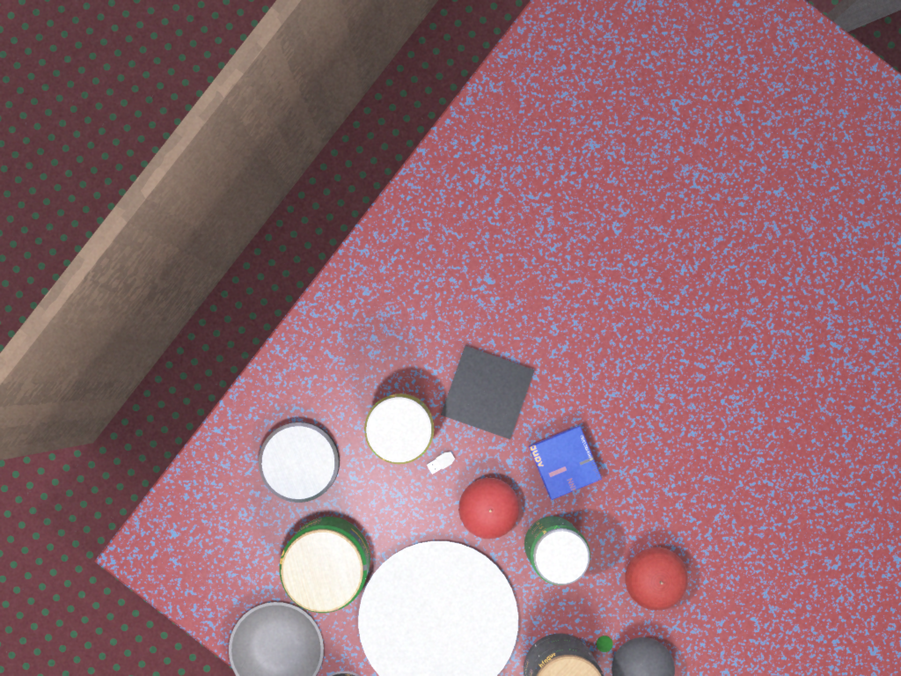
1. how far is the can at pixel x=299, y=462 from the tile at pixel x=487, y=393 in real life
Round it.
0.2 meters
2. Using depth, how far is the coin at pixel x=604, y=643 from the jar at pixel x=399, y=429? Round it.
0.3 meters
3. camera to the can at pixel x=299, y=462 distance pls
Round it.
1.8 meters
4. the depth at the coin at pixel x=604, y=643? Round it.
1.8 meters
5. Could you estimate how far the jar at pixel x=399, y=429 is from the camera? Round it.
1.7 meters
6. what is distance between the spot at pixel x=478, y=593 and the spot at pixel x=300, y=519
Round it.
0.2 meters
